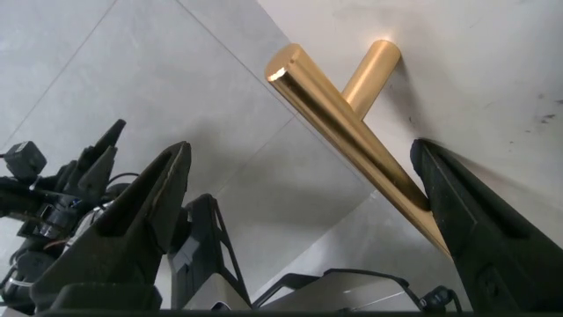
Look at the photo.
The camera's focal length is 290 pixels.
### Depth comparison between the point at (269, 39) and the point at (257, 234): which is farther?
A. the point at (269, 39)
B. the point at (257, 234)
B

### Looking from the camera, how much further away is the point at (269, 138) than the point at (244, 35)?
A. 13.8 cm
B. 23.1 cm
A

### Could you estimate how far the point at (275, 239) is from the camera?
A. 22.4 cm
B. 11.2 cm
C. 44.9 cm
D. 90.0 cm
D

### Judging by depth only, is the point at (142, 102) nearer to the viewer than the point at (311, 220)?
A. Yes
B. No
A

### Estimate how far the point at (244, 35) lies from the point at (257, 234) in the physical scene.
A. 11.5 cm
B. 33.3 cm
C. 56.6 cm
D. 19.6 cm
C

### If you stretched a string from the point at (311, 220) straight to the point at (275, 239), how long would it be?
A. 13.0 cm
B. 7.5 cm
A

